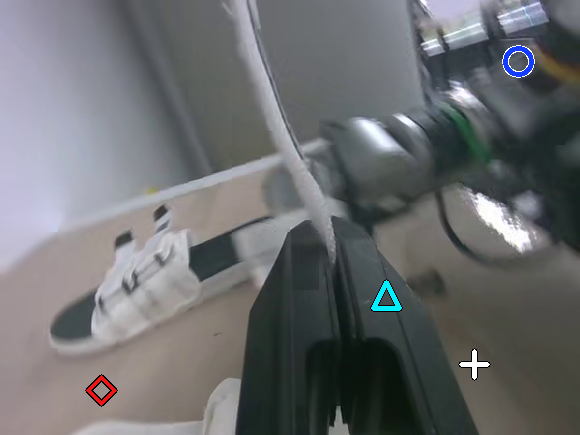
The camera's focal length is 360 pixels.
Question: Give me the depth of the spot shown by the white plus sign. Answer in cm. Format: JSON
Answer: {"result_cm": 21.6}

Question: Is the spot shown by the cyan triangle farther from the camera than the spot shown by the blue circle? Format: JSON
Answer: {"result": false}

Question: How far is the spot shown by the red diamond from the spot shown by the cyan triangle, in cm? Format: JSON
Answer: {"result_cm": 32.0}

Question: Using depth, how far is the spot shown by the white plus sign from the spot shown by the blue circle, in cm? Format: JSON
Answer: {"result_cm": 21.5}

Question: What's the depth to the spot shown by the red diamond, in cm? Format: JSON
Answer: {"result_cm": 29.5}

